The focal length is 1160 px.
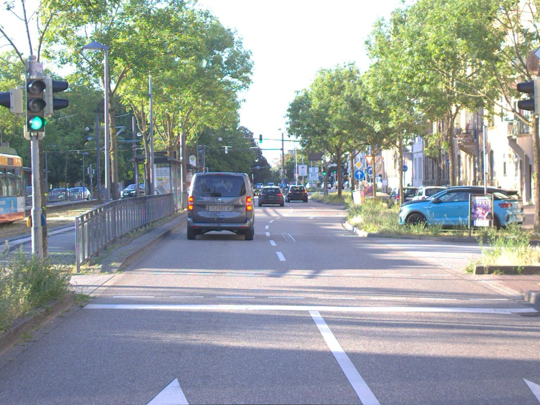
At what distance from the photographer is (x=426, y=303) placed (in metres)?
15.6

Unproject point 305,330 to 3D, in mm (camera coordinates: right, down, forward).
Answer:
(386, 1371, 12507)

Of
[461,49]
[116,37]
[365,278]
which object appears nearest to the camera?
[365,278]

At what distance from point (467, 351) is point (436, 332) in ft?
4.94

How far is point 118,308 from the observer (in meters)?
14.5

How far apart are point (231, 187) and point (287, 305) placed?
52.8ft

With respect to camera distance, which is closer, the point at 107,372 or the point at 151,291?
the point at 107,372

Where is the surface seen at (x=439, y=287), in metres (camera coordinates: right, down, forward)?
(2.60, 1.30, 17.74)

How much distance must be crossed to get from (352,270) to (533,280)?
350cm

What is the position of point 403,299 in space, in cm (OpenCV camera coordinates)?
(184, 132, 1598)

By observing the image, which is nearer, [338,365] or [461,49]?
[338,365]

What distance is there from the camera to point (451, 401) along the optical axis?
8.47 meters

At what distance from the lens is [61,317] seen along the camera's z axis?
42.4ft

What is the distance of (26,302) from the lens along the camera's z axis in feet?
37.2

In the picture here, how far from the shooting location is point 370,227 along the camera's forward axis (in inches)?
1496

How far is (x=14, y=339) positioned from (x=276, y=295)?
6.37 metres

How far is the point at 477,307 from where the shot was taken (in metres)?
15.0

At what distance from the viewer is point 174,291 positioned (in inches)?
660

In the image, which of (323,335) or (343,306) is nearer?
(323,335)

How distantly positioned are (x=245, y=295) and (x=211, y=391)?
7.48 m

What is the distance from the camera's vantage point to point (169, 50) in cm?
3235

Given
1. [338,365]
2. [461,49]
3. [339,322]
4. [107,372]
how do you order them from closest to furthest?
[107,372]
[338,365]
[339,322]
[461,49]

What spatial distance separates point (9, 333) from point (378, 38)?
3759 cm
